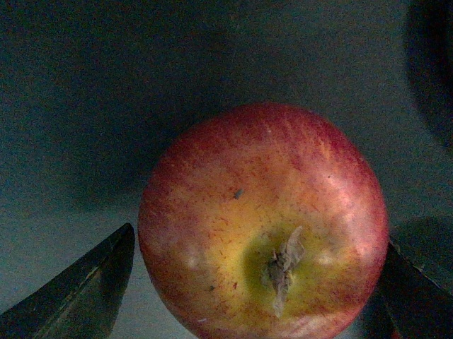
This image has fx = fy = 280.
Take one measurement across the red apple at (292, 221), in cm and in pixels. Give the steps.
Real span ~ 6.6 cm
Endpoints: (139, 221), (387, 221)
Span in pixels = 387 - 139 = 248 px
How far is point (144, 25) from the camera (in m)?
0.109
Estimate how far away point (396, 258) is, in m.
0.079
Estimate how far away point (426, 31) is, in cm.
11.9
